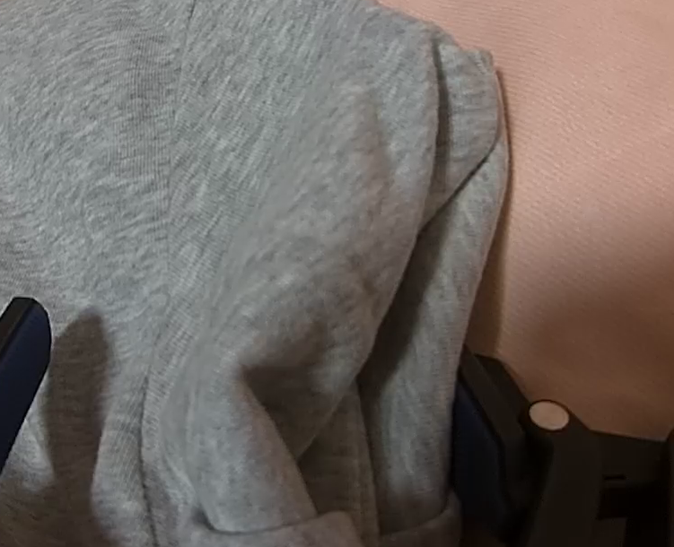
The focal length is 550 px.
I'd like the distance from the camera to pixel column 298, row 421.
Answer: 8.5 cm.
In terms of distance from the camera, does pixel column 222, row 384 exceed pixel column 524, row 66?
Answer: Nope.
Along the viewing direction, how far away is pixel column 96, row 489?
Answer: 9.8 cm.
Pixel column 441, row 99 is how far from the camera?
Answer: 10.2 cm.
